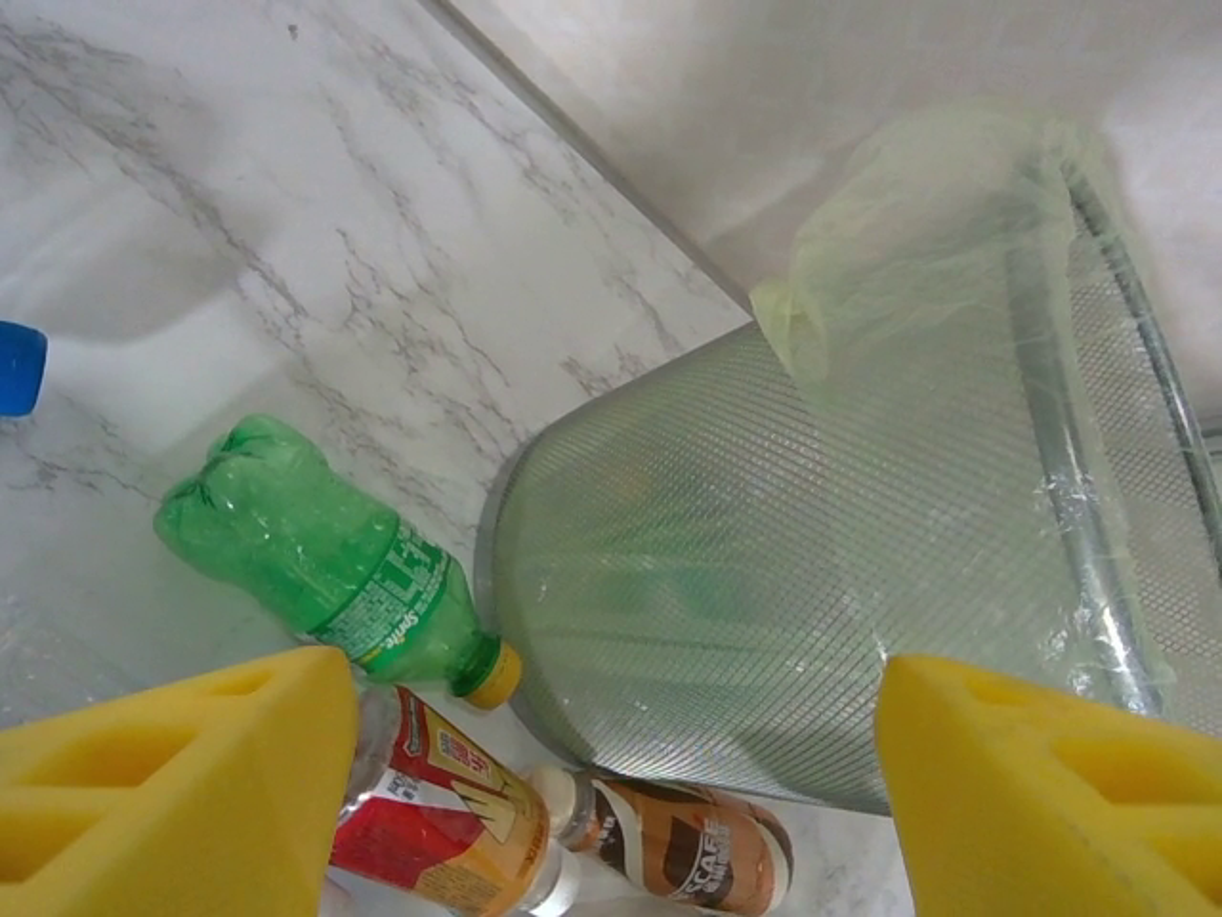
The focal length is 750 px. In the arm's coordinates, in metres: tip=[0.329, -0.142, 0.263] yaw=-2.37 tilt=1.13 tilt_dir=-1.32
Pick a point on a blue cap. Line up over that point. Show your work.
Blue cap: at (31, 363)
Spot straight below the gripper: (96, 719)
Gap right in the image ~ -0.052 m
Gap up in the image ~ 0.105 m
Image right, in the arm's axes = (cos(yaw), sin(yaw)) = (cos(-2.37), sin(-2.37)) = (-0.717, -0.697)
Image up, in the arm's axes = (-sin(yaw), cos(yaw)) = (0.697, -0.717)
Move = gap right * image right + gap up * image up = -0.052 * (-0.717, -0.697) + 0.105 * (0.697, -0.717) = (0.110, -0.039) m
New position = tip + move = (0.329, -0.142) + (0.110, -0.039) = (0.439, -0.181) m
Distance to move = sqrt(0.110**2 + (-0.039)**2) = 0.117 m
Already lined up (within 0.02 m)? 0.117 >= 0.02, so no
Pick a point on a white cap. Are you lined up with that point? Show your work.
White cap: at (554, 782)
Spot straight below the gripper: (96, 719)
Gap right in the image ~ 0.188 m
Gap up in the image ~ -0.021 m
Image right, in the arm's axes = (cos(yaw), sin(yaw)) = (cos(-2.37), sin(-2.37)) = (-0.717, -0.697)
Image up, in the arm's axes = (-sin(yaw), cos(yaw)) = (0.697, -0.717)
Move = gap right * image right + gap up * image up = 0.188 * (-0.717, -0.697) + (-0.021) * (0.697, -0.717) = (-0.149, -0.116) m
New position = tip + move = (0.329, -0.142) + (-0.149, -0.116) = (0.180, -0.258) m
Distance to move = sqrt((-0.149)**2 + (-0.116)**2) = 0.189 m
Lined up (within 0.02 m)? 0.189 >= 0.02, so no
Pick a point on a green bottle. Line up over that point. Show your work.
Green bottle: at (264, 520)
Spot straight below the gripper: (96, 719)
Gap right in the image ~ 0.026 m
Gap up in the image ~ 0.068 m
Image right, in the arm's axes = (cos(yaw), sin(yaw)) = (cos(-2.37), sin(-2.37)) = (-0.717, -0.697)
Image up, in the arm's axes = (-sin(yaw), cos(yaw)) = (0.697, -0.717)
Move = gap right * image right + gap up * image up = 0.026 * (-0.717, -0.697) + 0.068 * (0.697, -0.717) = (0.029, -0.067) m
New position = tip + move = (0.329, -0.142) + (0.029, -0.067) = (0.358, -0.209) m
Distance to move = sqrt(0.029**2 + (-0.067)**2) = 0.073 m
Already lined up (within 0.02 m)? 0.073 >= 0.02, so no
